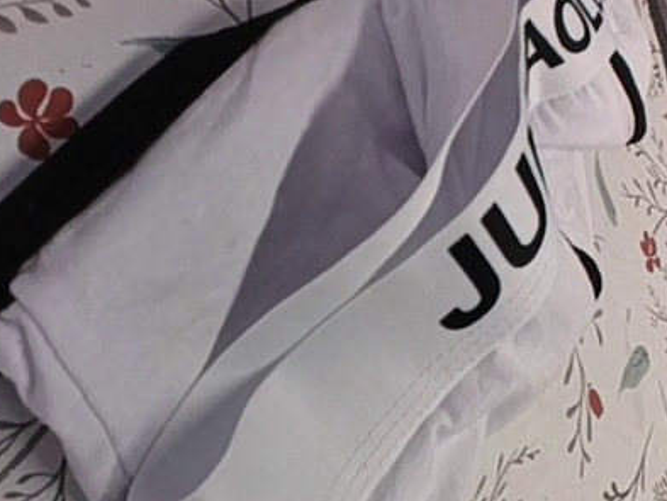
lens-to-pixel (240, 5) distance (inches) = 5.3
camera-nearest of pixel (170, 481) and pixel (608, 257) = pixel (170, 481)
pixel (394, 500) camera range (inches) = 3.9
